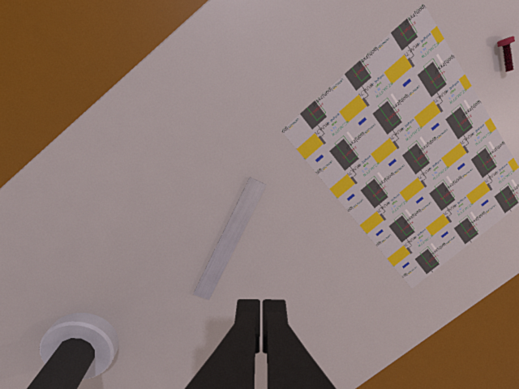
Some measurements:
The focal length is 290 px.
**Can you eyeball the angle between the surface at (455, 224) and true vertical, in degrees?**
90 degrees

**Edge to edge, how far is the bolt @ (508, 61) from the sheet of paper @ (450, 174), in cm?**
4 cm

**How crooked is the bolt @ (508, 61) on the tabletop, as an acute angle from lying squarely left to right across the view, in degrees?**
69 degrees

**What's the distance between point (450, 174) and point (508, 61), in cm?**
14 cm

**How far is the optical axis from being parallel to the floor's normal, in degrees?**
16 degrees

